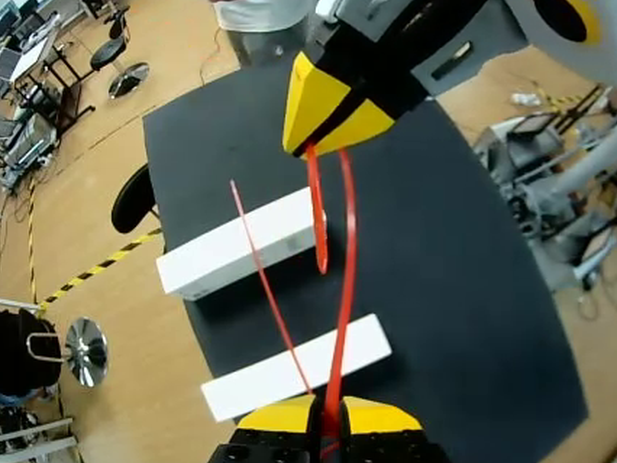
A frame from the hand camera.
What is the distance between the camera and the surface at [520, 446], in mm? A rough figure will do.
397mm

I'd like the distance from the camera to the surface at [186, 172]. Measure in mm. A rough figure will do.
635mm

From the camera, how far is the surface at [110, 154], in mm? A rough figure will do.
1659mm

